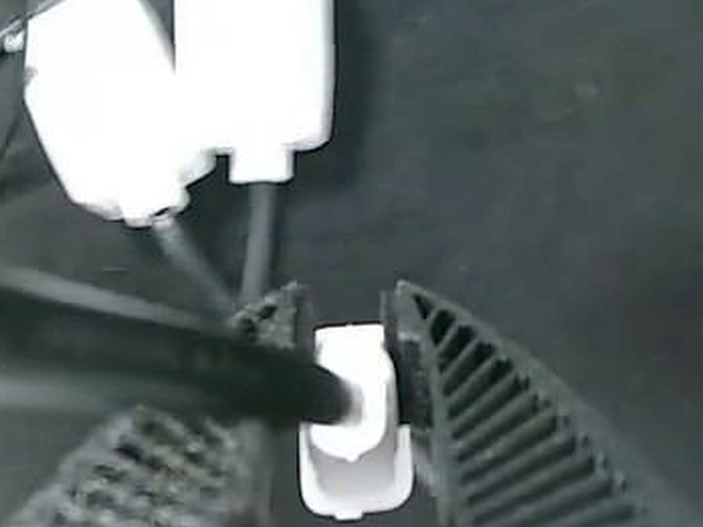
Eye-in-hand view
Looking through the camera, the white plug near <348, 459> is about 12 centimetres away.
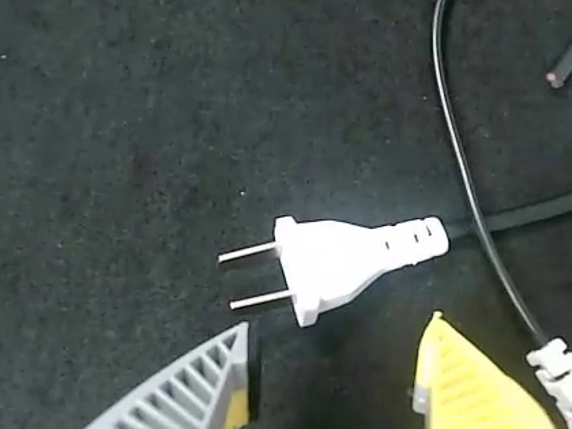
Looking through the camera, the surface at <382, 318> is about 15 centimetres away.
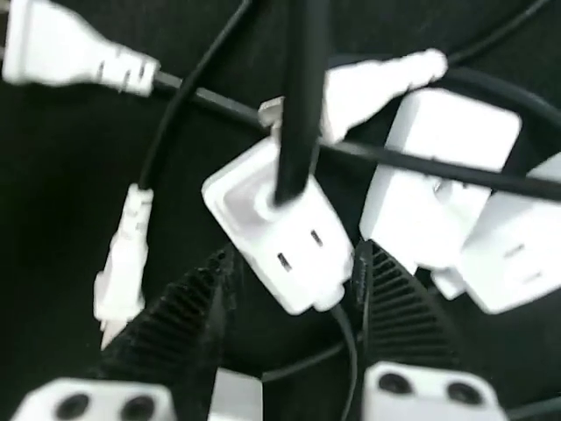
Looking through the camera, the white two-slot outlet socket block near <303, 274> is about 13 centimetres away.
